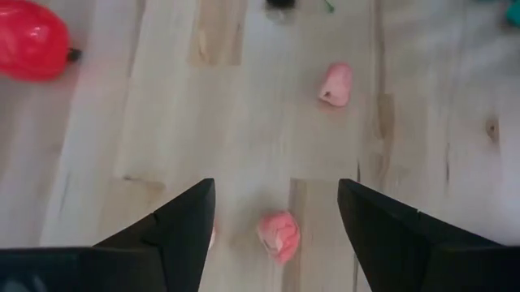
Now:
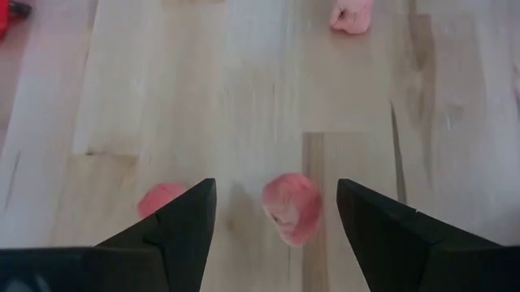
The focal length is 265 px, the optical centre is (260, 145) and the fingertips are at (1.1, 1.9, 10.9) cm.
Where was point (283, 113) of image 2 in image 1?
[278, 162]
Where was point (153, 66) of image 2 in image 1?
[179, 113]
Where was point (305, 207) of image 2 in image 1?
[287, 238]
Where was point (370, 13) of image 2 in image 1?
[349, 91]
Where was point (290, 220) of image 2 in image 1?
[276, 246]
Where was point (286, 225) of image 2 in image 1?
[273, 249]
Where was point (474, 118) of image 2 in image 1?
[416, 179]
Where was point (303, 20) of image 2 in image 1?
[299, 90]
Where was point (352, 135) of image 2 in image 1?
[327, 185]
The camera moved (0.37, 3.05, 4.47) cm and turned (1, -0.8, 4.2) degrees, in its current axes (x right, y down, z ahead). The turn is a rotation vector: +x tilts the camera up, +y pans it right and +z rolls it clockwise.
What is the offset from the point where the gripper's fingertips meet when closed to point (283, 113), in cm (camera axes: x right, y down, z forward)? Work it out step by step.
In image 1: (278, 162)
Lens distortion: small
Without the rotation = (278, 162) rotated by (-1, 0.8, -4.2) degrees = (283, 165)
Parallax in y = 165 − 113 = 52 px
Pixels from centre = 165 − 145 = 20 px
Depth = (focal length × move down − pixels from centre × move ahead) ÷ parallax = (265 × 3.05 − 20 × 4.47) ÷ 52 = (808.25 − 89.4) ÷ 52 = 718.85 ÷ 52 = 13.8 cm
Right of the camera = (x − centre x) × depth ÷ focal length = (283 − 260) × 13.8 ÷ 265 = 1.2 cm
Down from the camera = (y − centre y) × depth ÷ focal length = (113 − 145) × 13.8 ÷ 265 = -1.7 cm
Offset = (right, down, depth) − fingertips = (1.2, -1.7, 13.8) − (1.1, 1.9, 10.9) = (0.1, -3.6, 2.9) cm
Is that point where the fingertips would close? no
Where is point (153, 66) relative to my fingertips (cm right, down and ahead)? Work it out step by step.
In image 1: (179, 113)
Lens distortion: small
Without the rotation = (179, 113) rotated by (-1, 0.8, -4.2) degrees = (181, 124)
Parallax in y = 124 − 66 = 58 px
Pixels from centre = 124 − 145 = -21 px
Depth = (focal length × move down − pixels from centre × move ahead) ÷ parallax = (265 × 3.05 − (-21) × 4.47) ÷ 58 = (808.25 − (-93.87)) ÷ 58 = 902.12 ÷ 58 = 15.6 cm
Right of the camera = (x − centre x) × depth ÷ focal length = (153 − 260) × 15.6 ÷ 265 = -6.3 cm
Down from the camera = (y − centre y) × depth ÷ focal length = (66 − 145) × 15.6 ÷ 265 = -4.7 cm
Offset = (right, down, depth) − fingertips = (-6.3, -4.7, 15.6) − (1.1, 1.9, 10.9) = (-7.4, -6.6, 4.7) cm
Is that point where the fingertips would close? no
